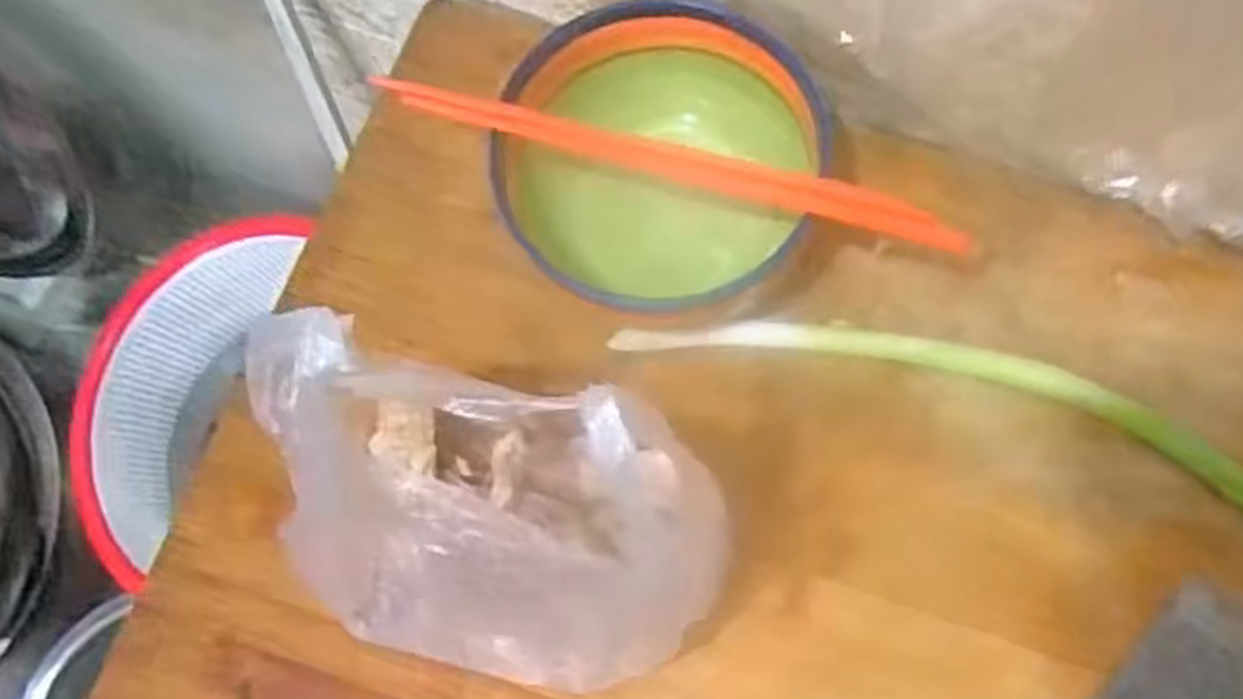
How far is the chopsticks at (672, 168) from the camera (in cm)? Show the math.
Edge pixels: (377, 88), (968, 236)
Real size ≈ 24.9 cm
Apparent size = √((968 - 377)² + (236 - 88)²) = 609 px
Focal length ≈ 1020 px
Depth = focal length × real size / apparent size = 1020 × 24.9 / 609 = 41.7 cm
